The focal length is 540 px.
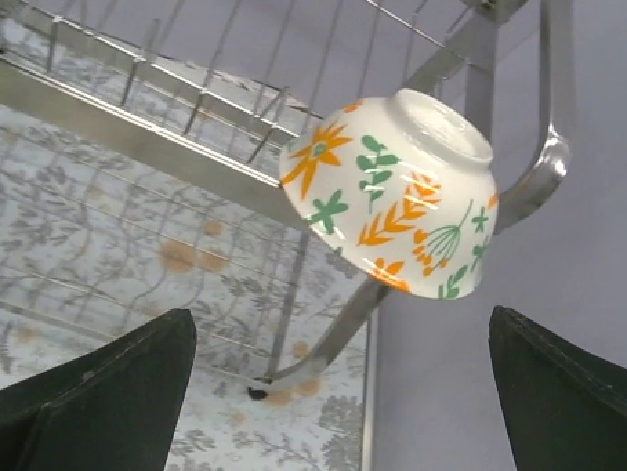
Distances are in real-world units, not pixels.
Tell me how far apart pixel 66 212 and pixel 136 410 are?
516mm

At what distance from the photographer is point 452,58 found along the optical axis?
0.445 metres

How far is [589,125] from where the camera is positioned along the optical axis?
0.490 metres

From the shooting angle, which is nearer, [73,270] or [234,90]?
[73,270]

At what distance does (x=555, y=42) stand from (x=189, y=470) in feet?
1.600

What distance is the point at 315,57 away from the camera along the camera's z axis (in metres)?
0.692

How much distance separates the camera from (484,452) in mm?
498

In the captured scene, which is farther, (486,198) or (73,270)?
(73,270)

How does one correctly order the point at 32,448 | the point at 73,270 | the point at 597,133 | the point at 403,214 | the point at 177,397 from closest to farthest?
1. the point at 32,448
2. the point at 177,397
3. the point at 403,214
4. the point at 597,133
5. the point at 73,270

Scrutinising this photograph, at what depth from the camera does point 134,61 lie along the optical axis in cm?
58.3

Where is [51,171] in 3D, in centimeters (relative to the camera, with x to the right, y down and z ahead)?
(-27.1, -6.6, 57.9)

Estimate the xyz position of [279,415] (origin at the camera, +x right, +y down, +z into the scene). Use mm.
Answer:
(-37, 196, 592)

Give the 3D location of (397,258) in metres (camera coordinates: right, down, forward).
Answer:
(0.036, 0.010, 0.230)

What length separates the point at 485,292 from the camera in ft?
1.826

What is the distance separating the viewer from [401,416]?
62.5cm

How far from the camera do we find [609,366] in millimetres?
96

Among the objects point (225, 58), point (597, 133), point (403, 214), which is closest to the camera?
point (403, 214)

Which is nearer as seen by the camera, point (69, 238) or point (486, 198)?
point (486, 198)

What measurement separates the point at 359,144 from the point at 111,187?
43.7 cm

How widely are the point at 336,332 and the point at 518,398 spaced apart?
334mm

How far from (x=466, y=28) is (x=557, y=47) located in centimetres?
12.5

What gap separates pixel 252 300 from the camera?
0.625 meters

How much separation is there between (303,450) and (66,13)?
0.576 meters
